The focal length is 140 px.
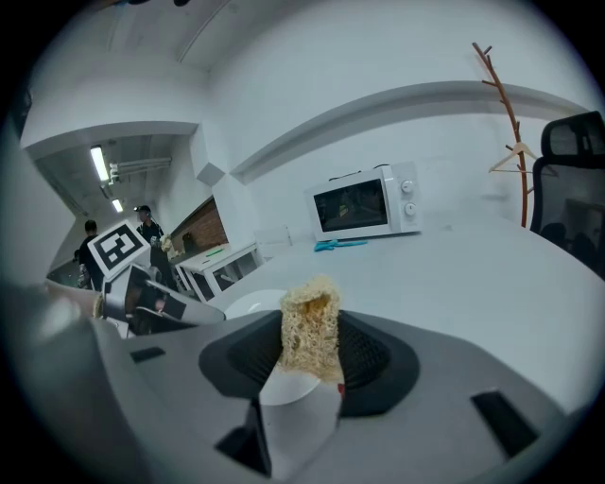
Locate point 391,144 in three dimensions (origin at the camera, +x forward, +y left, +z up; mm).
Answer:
(722, -538, 619)

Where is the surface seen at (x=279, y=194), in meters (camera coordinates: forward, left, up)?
(1.252, 0.251, 0.433)

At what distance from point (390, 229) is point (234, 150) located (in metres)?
1.455

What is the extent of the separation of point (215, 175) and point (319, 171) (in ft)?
3.674

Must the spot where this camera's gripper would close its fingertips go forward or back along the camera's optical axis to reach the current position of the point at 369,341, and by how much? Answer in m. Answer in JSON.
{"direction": "back", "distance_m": 0.042}

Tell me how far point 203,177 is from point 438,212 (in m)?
2.131

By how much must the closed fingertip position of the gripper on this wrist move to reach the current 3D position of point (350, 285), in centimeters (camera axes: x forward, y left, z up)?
(19.7, -10.4, -4.4)

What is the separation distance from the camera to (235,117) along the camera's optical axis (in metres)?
1.015

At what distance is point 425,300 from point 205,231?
2.960 m

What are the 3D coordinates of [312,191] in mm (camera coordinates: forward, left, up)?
(573, -23, 209)

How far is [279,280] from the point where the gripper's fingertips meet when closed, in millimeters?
325

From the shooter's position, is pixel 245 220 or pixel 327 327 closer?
pixel 327 327

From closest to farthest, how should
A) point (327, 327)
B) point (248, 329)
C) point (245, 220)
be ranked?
point (248, 329)
point (327, 327)
point (245, 220)

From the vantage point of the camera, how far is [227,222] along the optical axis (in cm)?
149.3

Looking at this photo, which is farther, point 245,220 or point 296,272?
point 245,220

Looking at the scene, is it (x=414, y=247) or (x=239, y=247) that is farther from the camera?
(x=239, y=247)

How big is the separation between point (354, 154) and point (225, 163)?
1245mm

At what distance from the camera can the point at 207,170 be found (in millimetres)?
1216

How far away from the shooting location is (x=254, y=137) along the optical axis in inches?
39.48

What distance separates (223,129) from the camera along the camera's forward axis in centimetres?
112.4

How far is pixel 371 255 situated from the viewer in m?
0.402

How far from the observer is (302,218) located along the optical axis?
1210 mm

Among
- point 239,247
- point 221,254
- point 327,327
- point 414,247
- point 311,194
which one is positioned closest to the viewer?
point 327,327

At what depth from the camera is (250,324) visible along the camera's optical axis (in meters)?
0.075

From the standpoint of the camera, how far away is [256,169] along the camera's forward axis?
1285 mm

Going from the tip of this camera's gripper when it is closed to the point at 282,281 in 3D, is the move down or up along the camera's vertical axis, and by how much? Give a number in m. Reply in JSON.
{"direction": "down", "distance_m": 0.063}

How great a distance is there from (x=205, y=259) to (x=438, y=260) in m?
1.385
